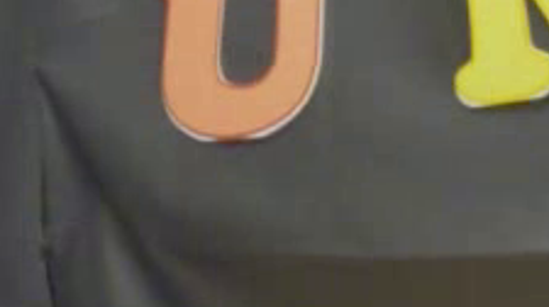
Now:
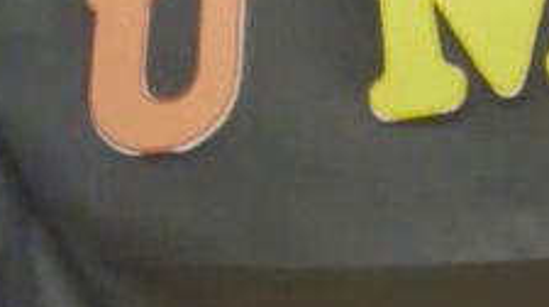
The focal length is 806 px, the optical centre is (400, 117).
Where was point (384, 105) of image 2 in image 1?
[471, 92]
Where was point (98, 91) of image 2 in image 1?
[172, 76]
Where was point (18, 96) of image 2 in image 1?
[88, 82]
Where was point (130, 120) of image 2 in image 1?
[204, 106]
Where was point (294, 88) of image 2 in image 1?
[376, 74]
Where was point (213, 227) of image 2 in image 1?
[293, 215]
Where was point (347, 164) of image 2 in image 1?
[432, 151]
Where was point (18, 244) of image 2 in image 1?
[87, 232]
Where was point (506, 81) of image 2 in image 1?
out of view
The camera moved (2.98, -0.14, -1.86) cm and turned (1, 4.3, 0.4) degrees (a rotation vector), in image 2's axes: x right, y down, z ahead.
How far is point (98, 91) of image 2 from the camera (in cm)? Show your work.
In image 1: (172, 76)
Lens distortion: too large to triangulate
Estimated depth: about 109.7 cm
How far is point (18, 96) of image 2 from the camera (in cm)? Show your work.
In image 1: (88, 82)
Lens distortion: too large to triangulate
Estimated depth: about 116.8 cm
